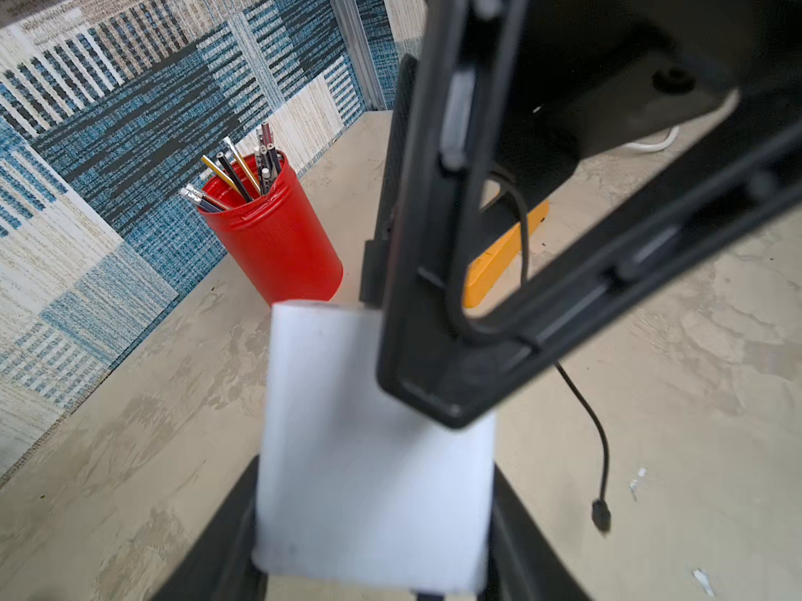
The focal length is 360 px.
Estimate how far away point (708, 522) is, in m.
0.21
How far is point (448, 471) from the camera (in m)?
0.07
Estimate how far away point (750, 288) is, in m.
0.28
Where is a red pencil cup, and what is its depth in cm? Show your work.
Position in the image: (270, 232)
Endpoints: (233, 257), (316, 215)
Apparent size = sqrt((316 - 233)^2 + (257 - 215)^2) = 93 px
Physical size ≈ 9.6 cm
Distance from the camera = focal length * physical size / apparent size = 360 * 9.6 / 93 = 37.2 cm
